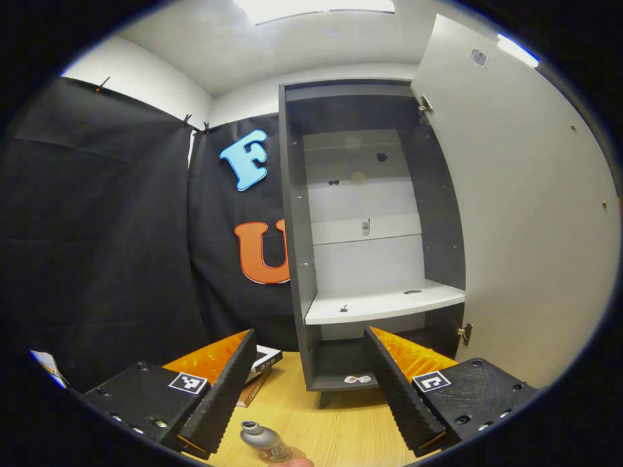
> Which is nearer to the camera, would you say: the cabinet at pixel (366, 236) or the point at (254, 130)? Format: JSON
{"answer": "cabinet at pixel (366, 236)"}
> Which is nearer to the camera, would you say: the point at (450, 193) or the point at (407, 167)? Format: JSON
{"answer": "point at (450, 193)"}
> Which is nearer to the camera, would you say: the point at (268, 190) or the point at (347, 152)? Format: JSON
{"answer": "point at (347, 152)"}
